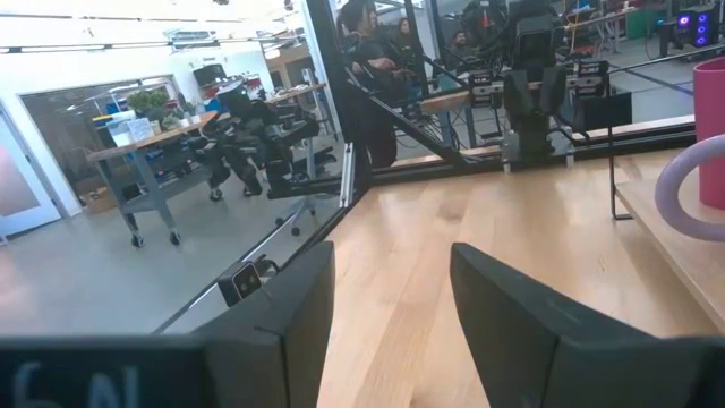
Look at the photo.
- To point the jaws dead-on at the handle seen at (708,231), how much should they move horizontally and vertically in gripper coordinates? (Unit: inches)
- 10.7 inches to the right / 2.7 inches down
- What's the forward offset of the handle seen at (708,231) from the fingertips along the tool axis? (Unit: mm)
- About 171 millimetres
